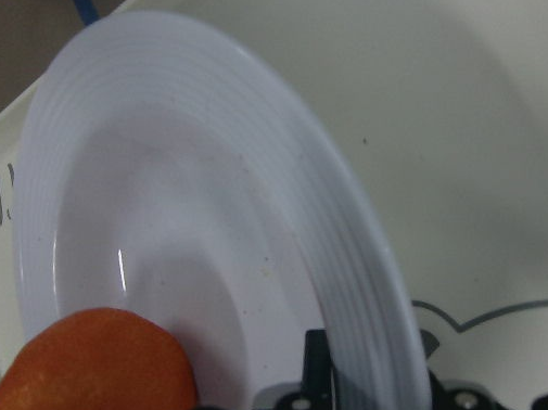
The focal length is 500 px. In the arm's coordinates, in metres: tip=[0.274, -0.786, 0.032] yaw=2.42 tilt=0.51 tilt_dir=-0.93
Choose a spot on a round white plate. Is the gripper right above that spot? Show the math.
Round white plate: pixel (186, 197)
Going straight down, the gripper lands at: (384, 339)
Error right in the image ≈ -0.078 m
Error up in the image ≈ 0.051 m
Image right, in the arm's axes = (cos(yaw), sin(yaw)) = (cos(2.42), sin(2.42)) = (-0.751, 0.661)
Image up, in the arm's axes = (-sin(yaw), cos(yaw)) = (-0.661, -0.751)
Move = error right × image right + error up × image up = -0.078 × (-0.751, 0.661) + 0.051 × (-0.661, -0.751) = (0.025, -0.090) m
Goal = tip + move = (0.274, -0.786) + (0.025, -0.090) = (0.299, -0.876) m
Distance to move = √(0.025² + (-0.090)²) = 0.093 m
Lined up (within 0.02 m)? 0.093 ≥ 0.02, so no
